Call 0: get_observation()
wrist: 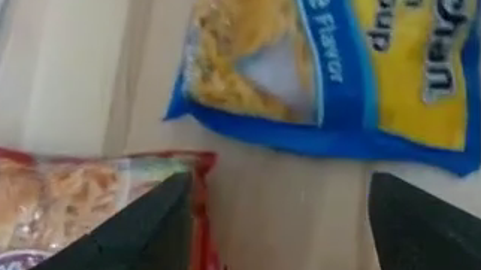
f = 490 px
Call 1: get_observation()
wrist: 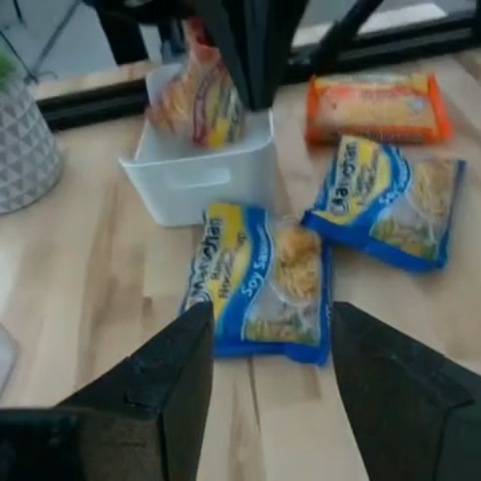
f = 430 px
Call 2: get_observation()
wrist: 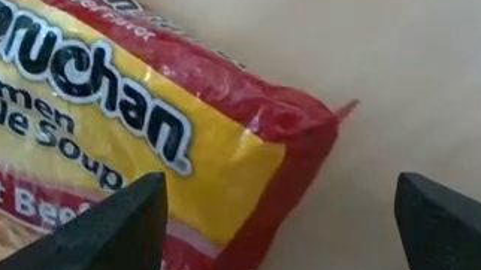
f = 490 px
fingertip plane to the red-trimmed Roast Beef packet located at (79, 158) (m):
0.012
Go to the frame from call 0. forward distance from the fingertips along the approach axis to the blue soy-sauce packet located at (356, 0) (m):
0.073
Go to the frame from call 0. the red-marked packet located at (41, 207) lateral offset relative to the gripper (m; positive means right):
-0.089
